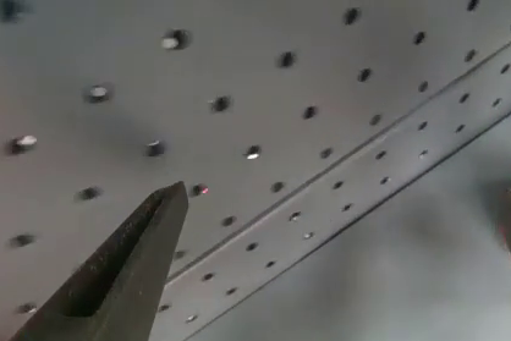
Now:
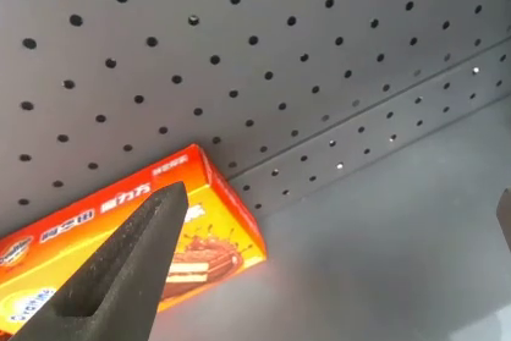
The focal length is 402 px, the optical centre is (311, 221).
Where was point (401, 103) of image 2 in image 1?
[309, 196]
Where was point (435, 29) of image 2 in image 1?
[345, 86]
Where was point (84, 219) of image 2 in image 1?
out of view
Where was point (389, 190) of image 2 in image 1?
[311, 321]
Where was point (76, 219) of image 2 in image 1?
out of view
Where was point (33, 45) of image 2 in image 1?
out of view
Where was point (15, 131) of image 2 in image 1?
out of view
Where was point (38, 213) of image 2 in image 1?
out of view
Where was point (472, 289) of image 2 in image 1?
out of view
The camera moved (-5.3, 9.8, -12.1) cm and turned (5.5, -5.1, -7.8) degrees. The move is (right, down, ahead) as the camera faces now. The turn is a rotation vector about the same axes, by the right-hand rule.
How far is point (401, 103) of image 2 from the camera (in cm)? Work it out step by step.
In image 1: (309, 196)
Lens distortion: small
Without the rotation = (309, 196) rotated by (-5.5, 5.1, 7.8) degrees = (346, 237)
Shift in y = 237 - 103 = 134 px
Pixels from centre = 237 - 221 = 16 px
Depth = (focal length * move down - pixels from centre * move ahead) / shift = (402 * 9.8 - 16 * (-12.1)) / 134 = (3939.6 - (-193.6)) / 134 = 4133.2 / 134 = 30.8 cm
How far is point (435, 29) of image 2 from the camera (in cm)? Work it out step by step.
In image 1: (345, 86)
Lens distortion: small
Without the rotation = (345, 86) rotated by (-5.5, 5.1, 7.8) degrees = (395, 134)
Shift in y = 134 - 29 = 105 px
Pixels from centre = 134 - 221 = -87 px
Depth = (focal length * move down - pixels from centre * move ahead) / shift = (402 * 9.8 - (-87) * (-12.1)) / 105 = (3939.6 - 1052.7) / 105 = 2886.9 / 105 = 27.5 cm
